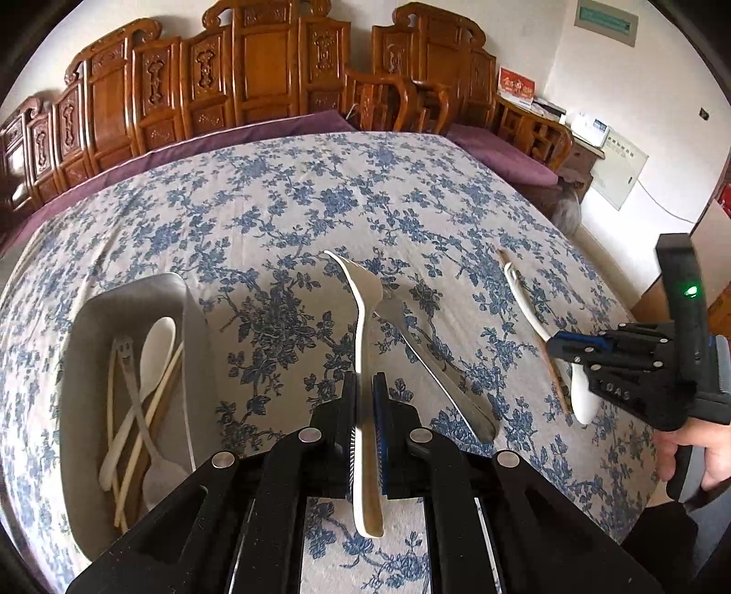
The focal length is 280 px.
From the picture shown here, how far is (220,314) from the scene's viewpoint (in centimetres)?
22.5

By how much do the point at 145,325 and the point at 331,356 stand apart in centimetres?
17.3

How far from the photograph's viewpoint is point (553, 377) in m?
0.22

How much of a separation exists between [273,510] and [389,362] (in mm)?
175

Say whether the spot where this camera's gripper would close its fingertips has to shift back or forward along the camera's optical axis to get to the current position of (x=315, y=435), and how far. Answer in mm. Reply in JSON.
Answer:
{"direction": "back", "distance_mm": 57}

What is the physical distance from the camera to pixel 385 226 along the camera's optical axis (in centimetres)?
32.1

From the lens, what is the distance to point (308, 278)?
0.26m

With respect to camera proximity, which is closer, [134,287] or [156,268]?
[134,287]

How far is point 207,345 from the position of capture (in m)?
0.20

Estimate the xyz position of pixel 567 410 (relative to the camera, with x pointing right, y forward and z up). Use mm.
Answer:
(187, 198, -91)

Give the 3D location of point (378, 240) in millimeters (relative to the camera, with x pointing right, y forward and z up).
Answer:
(15, 303, 78)

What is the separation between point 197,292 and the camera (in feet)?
0.77

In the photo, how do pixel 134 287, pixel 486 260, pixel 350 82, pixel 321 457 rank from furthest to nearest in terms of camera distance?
pixel 350 82, pixel 486 260, pixel 134 287, pixel 321 457

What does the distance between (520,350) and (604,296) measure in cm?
23.0

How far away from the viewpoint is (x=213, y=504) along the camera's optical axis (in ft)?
0.15

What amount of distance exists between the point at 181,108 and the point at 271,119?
395mm

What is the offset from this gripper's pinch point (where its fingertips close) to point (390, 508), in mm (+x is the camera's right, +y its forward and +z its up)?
(17, 20, -94)

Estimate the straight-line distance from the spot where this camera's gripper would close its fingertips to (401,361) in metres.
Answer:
0.09

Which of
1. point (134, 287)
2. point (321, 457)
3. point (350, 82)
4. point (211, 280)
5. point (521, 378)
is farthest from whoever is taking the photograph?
point (350, 82)

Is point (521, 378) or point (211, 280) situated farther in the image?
point (211, 280)

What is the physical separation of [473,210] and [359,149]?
0.25 meters

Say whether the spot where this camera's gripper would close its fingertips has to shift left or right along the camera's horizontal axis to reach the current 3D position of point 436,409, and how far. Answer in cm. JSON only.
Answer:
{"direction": "right", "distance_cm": 5.3}

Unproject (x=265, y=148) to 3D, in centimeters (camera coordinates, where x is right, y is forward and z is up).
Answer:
(-19.1, 44.8, 31.1)

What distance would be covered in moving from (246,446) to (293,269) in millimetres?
166

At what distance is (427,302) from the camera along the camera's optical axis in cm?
25.7

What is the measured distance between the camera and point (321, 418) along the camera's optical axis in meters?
0.09

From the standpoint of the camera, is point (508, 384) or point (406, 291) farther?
point (406, 291)
